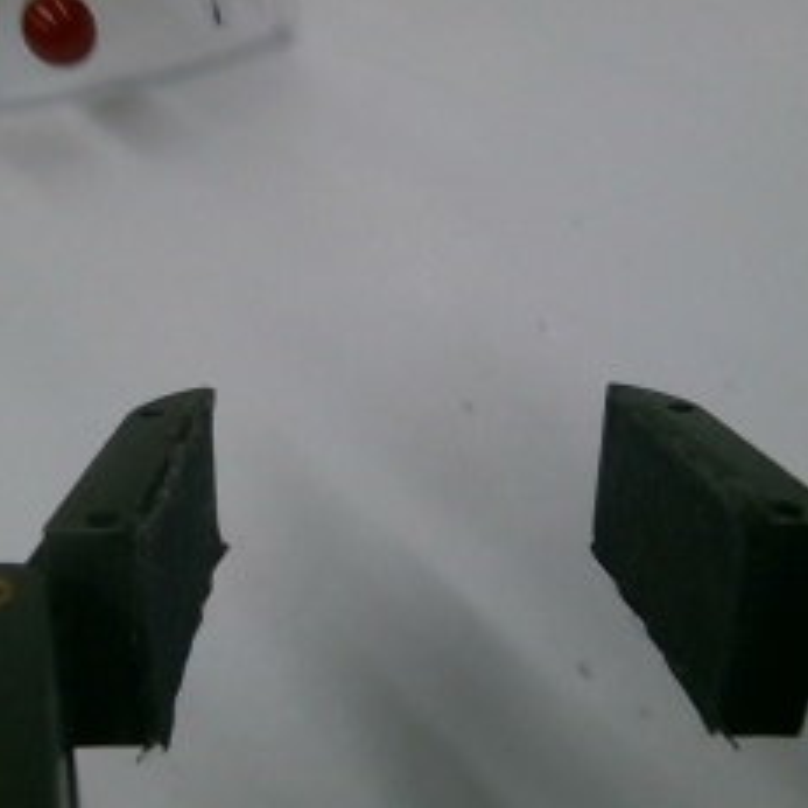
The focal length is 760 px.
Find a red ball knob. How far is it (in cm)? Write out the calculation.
Pixel: (61, 29)
Edge pixels: (22, 27), (96, 27)
Apparent size = 96 − 22 = 74 px
Real size ≈ 1.7 cm
Depth = focal length × real size / apparent size = 760 × 1.7 / 74 = 17.5 cm
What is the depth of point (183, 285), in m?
0.177
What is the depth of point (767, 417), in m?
0.150
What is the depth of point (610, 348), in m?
0.160
